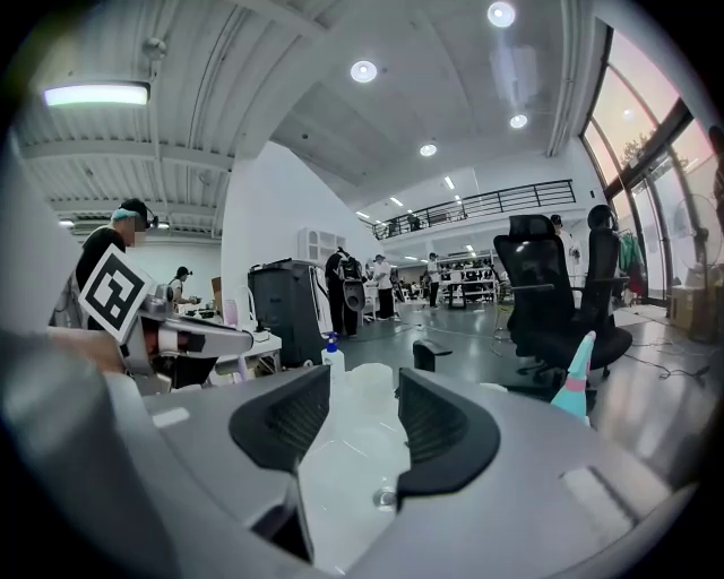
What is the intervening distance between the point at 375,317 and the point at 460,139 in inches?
230.28

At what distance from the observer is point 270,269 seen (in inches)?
54.46

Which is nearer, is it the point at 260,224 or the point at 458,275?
the point at 260,224

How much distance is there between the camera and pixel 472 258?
502.4cm

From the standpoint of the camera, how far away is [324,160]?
5.239 metres

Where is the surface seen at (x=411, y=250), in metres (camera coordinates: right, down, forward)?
(1.703, -1.310, 6.166)

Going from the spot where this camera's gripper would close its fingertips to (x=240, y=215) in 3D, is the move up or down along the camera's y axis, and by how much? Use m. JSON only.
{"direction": "up", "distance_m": 0.782}

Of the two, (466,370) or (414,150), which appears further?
(414,150)

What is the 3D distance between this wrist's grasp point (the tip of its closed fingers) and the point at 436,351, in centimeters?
17.8

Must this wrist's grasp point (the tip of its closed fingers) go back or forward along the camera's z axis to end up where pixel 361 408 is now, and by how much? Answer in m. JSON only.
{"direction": "forward", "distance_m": 0.242}

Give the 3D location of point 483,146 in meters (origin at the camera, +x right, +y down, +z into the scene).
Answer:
(3.621, -4.274, 3.715)

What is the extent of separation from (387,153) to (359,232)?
3383mm

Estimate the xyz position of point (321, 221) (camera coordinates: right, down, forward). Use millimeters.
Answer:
(-874, -1292, 3235)

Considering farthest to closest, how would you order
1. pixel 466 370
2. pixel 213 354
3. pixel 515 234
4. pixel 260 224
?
pixel 260 224 → pixel 466 370 → pixel 515 234 → pixel 213 354

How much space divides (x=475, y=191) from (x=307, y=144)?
5.977m

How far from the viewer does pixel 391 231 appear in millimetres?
6620

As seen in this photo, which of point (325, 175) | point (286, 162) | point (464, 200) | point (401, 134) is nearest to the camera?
point (286, 162)

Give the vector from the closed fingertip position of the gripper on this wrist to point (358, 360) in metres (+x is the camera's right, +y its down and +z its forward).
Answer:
(-0.073, 0.752, 1.638)

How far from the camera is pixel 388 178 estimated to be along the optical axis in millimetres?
5778

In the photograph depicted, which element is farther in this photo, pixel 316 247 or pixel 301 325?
pixel 316 247

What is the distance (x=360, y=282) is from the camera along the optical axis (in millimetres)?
2401

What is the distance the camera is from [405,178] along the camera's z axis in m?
5.521

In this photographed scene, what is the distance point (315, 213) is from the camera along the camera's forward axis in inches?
122.49

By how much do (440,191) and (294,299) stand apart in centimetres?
661.7

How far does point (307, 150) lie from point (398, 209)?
13.950ft

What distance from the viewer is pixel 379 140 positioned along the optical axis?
4.479 m

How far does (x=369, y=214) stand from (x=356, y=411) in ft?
26.214
